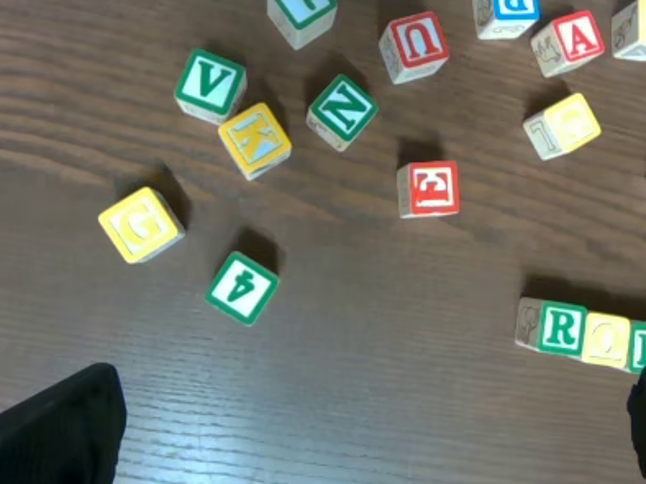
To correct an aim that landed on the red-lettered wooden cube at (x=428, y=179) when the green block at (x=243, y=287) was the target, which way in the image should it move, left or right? left
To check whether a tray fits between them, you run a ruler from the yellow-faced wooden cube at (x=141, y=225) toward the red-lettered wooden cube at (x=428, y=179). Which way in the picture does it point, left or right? right
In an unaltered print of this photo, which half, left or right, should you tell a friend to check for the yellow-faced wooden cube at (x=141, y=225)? left
